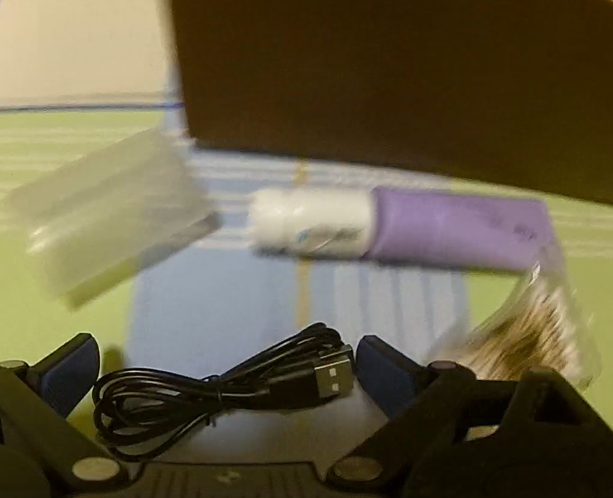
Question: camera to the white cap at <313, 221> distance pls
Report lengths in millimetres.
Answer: Depth: 169 millimetres.

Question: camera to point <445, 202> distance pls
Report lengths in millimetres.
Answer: Depth: 180 millimetres.

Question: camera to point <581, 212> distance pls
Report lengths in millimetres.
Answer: Depth: 222 millimetres.

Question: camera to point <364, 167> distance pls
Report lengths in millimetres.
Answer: Depth: 212 millimetres.

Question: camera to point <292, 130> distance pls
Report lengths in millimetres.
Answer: Depth: 188 millimetres.

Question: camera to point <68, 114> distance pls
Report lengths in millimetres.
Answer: Depth: 202 millimetres.

